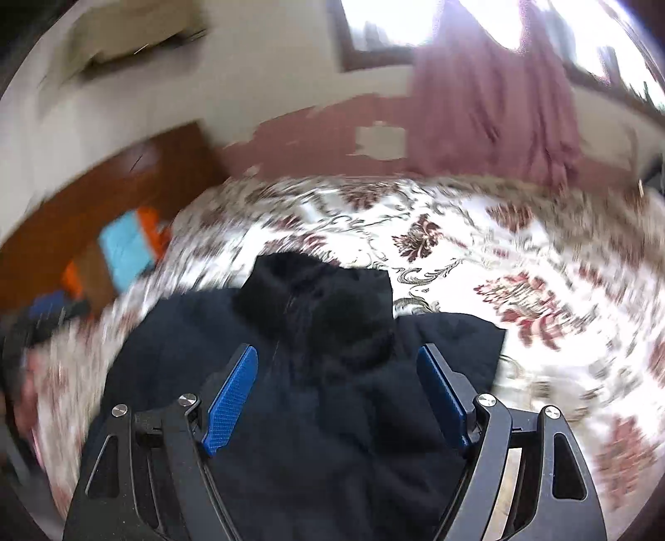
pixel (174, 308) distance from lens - 389 millimeters.
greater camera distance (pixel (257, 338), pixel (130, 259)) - Pixel (130, 259).
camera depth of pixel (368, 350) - 335 millimeters.
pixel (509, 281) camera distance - 386 millimeters.
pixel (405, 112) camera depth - 806 millimeters.
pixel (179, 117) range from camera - 1028 millimeters.
